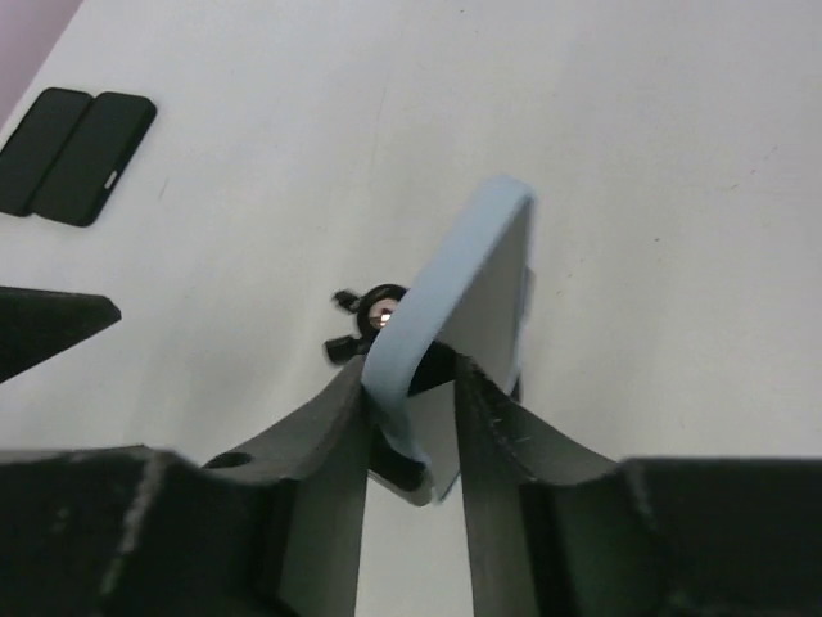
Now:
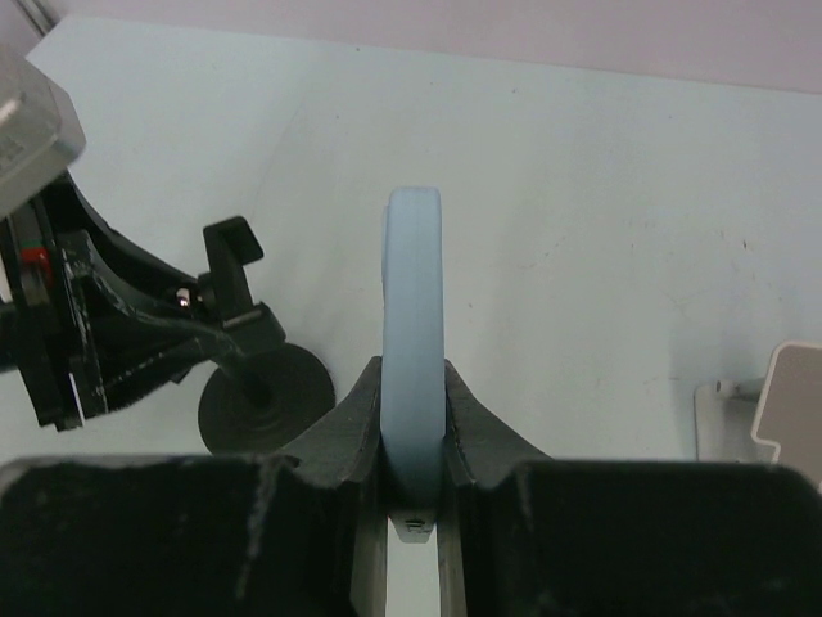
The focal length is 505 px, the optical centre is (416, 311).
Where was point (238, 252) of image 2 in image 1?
moved
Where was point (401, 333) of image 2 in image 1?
moved
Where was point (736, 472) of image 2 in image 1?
on the gripper
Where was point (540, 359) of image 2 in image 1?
[754, 306]
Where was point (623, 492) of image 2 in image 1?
on the gripper
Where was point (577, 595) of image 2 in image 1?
on the gripper
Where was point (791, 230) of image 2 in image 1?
out of view
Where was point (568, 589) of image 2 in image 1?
on the gripper
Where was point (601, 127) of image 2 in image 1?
out of view
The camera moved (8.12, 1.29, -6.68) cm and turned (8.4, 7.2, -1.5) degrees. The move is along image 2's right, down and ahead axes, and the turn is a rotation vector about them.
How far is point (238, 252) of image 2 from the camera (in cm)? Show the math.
Match in image 1: it moved, so can't triangulate
Depth by eye ≈ 29.4 cm
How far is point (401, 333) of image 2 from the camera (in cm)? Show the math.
Match in image 1: it moved, so can't triangulate
Depth by eye ≈ 9.8 cm
